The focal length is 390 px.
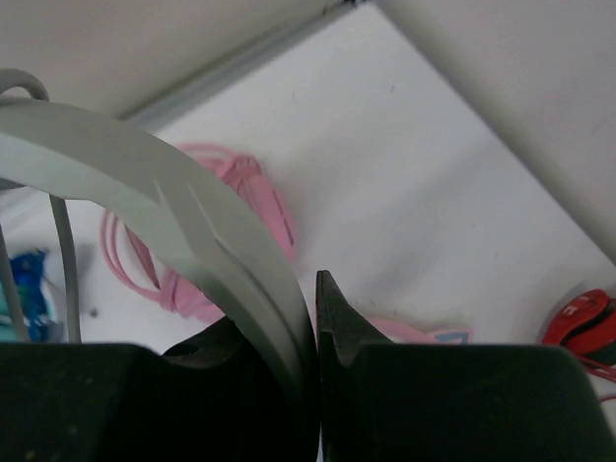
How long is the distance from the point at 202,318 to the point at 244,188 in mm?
134

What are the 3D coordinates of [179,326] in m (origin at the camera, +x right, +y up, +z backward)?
(-0.142, -0.106, -0.433)

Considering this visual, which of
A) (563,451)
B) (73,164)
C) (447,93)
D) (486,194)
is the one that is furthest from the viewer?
(447,93)

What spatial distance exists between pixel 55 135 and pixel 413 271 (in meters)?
0.421

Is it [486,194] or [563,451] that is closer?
[563,451]

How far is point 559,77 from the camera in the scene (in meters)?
0.394

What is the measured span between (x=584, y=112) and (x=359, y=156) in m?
0.245

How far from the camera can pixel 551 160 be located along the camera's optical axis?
0.467m

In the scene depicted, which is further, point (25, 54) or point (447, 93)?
point (447, 93)

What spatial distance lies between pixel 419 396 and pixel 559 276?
0.519m

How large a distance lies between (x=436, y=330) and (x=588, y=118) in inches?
10.95

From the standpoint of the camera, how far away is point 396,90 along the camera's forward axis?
1.671ft

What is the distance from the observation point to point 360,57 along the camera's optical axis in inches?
20.45

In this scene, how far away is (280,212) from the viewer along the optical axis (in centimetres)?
36.5

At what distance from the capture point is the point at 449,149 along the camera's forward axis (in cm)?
49.1

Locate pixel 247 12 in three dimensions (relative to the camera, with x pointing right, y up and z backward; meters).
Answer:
(-0.075, 0.274, -0.480)

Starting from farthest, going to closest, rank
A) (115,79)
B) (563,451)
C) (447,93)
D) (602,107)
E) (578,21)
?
(447,93) > (115,79) > (602,107) > (578,21) > (563,451)

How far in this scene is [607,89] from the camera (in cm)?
35.9

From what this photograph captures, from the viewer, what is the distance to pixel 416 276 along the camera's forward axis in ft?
1.486

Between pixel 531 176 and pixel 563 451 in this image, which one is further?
pixel 531 176

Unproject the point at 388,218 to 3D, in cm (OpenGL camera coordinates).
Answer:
(9.8, 1.6, -46.8)

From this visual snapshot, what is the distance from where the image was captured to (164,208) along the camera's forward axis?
0.259 ft

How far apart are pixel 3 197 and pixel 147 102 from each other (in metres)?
0.207
